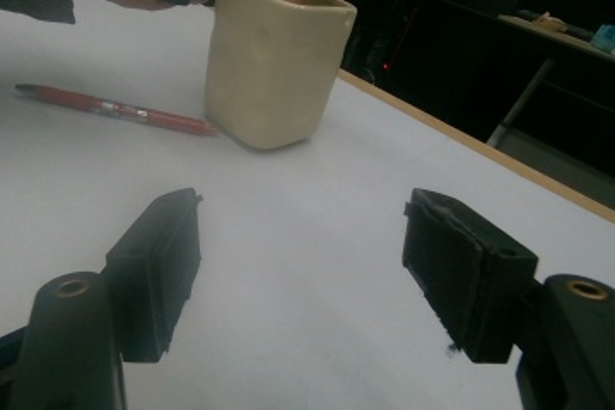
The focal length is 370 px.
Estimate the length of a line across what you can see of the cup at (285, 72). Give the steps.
Actual span ≈ 9.8 cm
Opposite edges: (207, 65), (336, 78)
Apparent span = √((336 − 207)² + (78 − 65)²) = 130 px
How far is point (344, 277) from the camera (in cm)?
20.8
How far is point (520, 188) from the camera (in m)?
0.351
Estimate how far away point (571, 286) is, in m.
0.063
